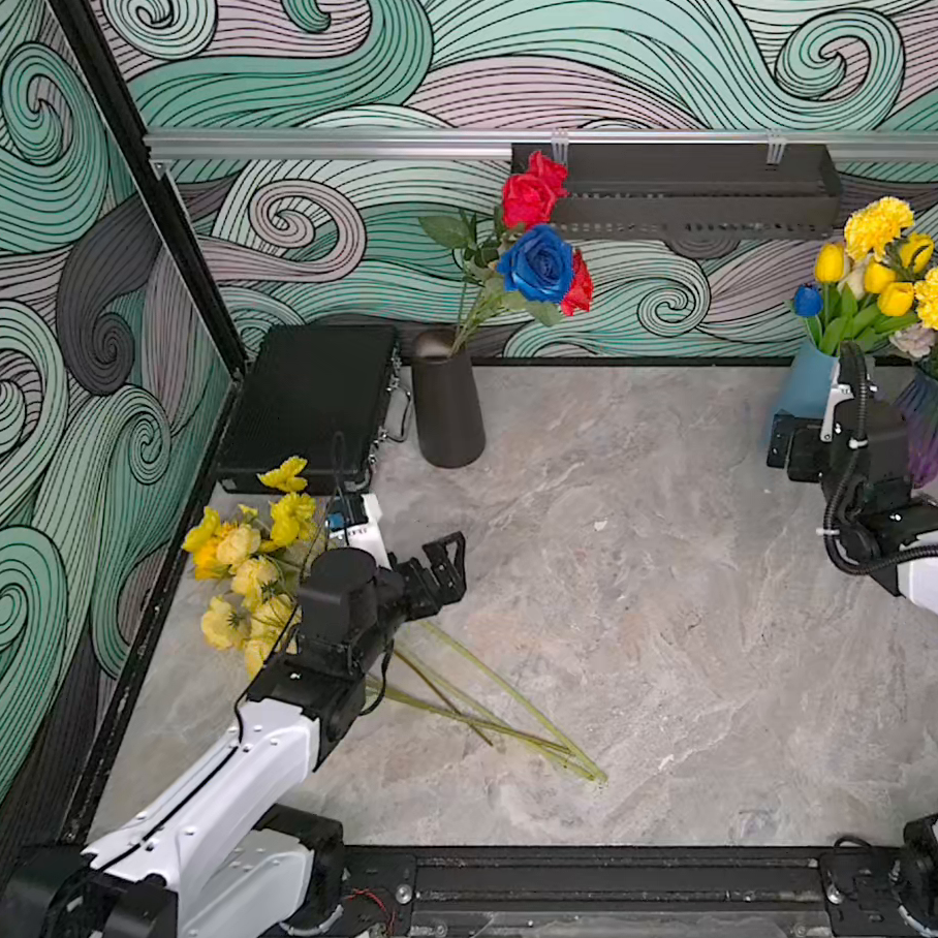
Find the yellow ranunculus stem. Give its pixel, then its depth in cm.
(290, 514), 96.9 cm
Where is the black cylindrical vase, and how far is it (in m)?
(444, 377), 0.989 m
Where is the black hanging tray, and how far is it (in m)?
(704, 198), 0.963 m
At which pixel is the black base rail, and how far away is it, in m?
(396, 896), 0.743 m
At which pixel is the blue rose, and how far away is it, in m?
(539, 266), 0.705 m
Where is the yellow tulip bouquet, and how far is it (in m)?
(861, 294), 0.892 m
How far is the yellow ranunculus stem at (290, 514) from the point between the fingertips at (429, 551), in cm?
22.5
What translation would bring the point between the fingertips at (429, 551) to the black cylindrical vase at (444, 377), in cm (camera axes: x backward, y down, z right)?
-12.4, -20.8, -0.1
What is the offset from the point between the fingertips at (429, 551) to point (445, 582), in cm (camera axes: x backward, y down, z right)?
9.2, 1.6, 3.3
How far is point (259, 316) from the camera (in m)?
1.217
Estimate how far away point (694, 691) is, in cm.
89.0
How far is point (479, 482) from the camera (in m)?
1.094
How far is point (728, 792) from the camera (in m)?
0.820
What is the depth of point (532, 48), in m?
0.901
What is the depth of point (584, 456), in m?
1.118
